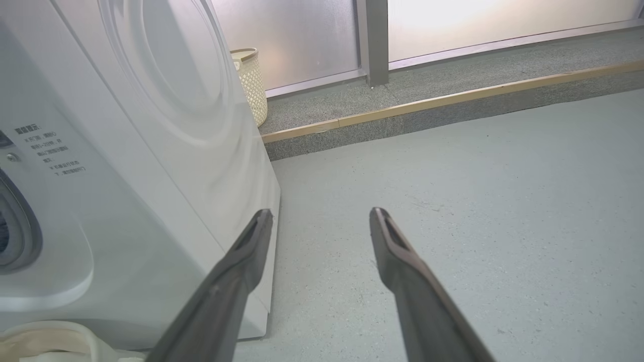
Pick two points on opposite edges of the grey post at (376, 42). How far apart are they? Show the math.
Physical size ~ 11.6 cm
Edge pixels: (359, 43), (388, 42)
Apparent size = sqrt((388 - 359)**2 + (43 - 42)**2) = 29 px
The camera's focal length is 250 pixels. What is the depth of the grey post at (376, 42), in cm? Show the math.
Distance = focal length * physical size / apparent size = 250 * 11.6 / 29 = 100.0 cm
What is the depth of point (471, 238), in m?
0.583
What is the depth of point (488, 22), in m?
1.035
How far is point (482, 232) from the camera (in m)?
0.589
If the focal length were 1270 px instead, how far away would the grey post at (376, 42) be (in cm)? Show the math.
Distance = focal length * physical size / apparent size = 1270 * 11.6 / 29 = 508.0 cm
